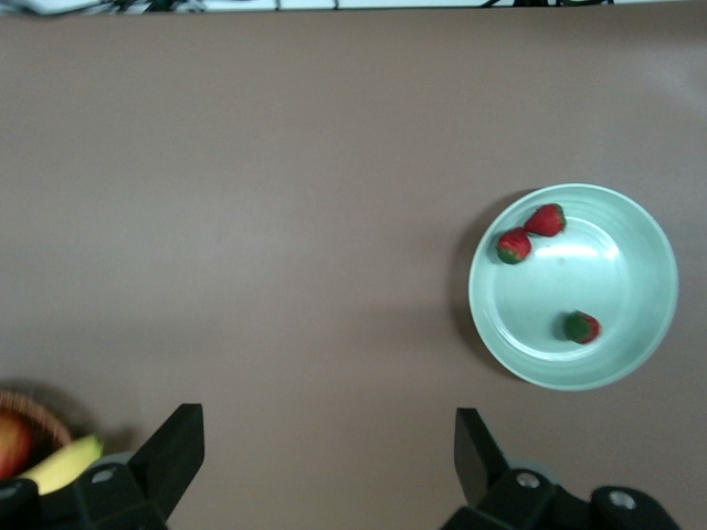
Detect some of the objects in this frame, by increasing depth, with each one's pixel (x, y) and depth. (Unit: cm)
1. yellow banana: [57, 470], 37.9 cm
2. red strawberry: [549, 220], 40.0 cm
3. red strawberry: [513, 246], 40.0 cm
4. red strawberry: [580, 327], 40.8 cm
5. brown wicker basket: [50, 434], 42.2 cm
6. light green plate: [612, 262], 42.7 cm

